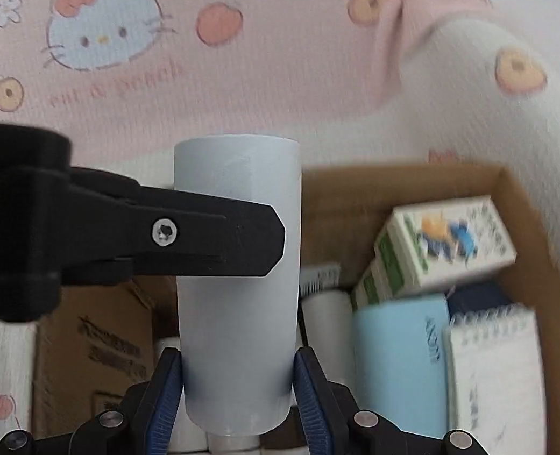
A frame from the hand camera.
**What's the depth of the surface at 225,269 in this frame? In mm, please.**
80 mm.

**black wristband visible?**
No.

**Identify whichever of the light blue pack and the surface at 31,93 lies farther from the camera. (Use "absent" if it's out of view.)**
The surface at 31,93.

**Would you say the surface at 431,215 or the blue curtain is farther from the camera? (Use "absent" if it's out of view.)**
absent

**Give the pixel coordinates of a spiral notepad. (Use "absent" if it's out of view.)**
496,390

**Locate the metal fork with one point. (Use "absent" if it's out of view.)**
absent

